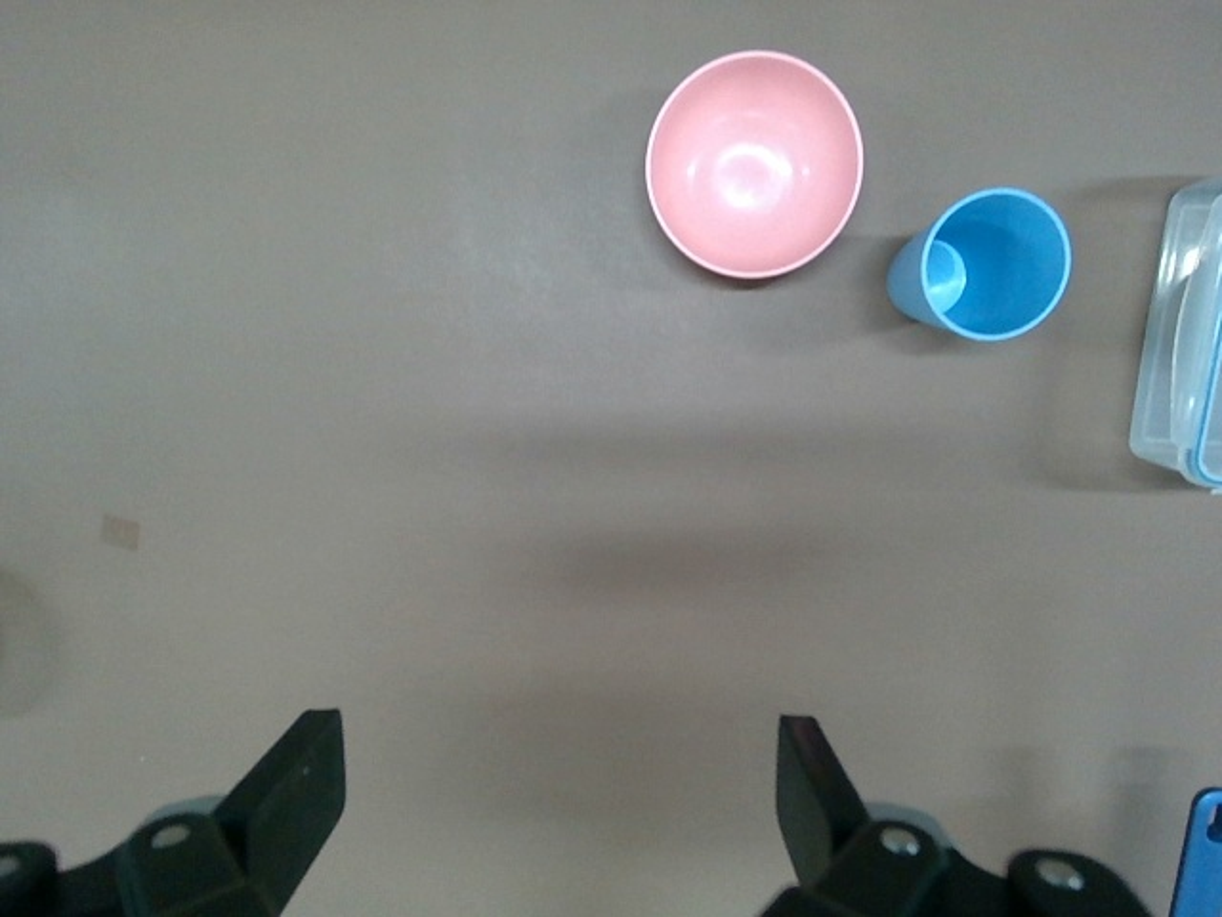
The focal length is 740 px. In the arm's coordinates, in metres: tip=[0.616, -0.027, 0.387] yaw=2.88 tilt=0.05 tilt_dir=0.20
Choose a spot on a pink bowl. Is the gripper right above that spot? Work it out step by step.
Pink bowl: at (753, 161)
Where the gripper would land: (621, 468)
Error right in the image ~ 0.093 m
Error up in the image ~ 0.211 m
Image right, in the arm's axes = (cos(yaw), sin(yaw)) = (cos(2.88), sin(2.88)) = (-0.966, 0.259)
Image up, in the arm's axes = (-sin(yaw), cos(yaw)) = (-0.259, -0.966)
Move = error right * image right + error up * image up = 0.093 * (-0.966, 0.259) + 0.211 * (-0.259, -0.966) = (-0.144, -0.180) m
Goal = tip + move = (0.616, -0.027) + (-0.144, -0.180) = (0.472, -0.207) m
Distance to move = sqrt((-0.144)**2 + (-0.180)**2) = 0.231 m
Lined up (within 0.02 m)? 0.231 >= 0.02, so no
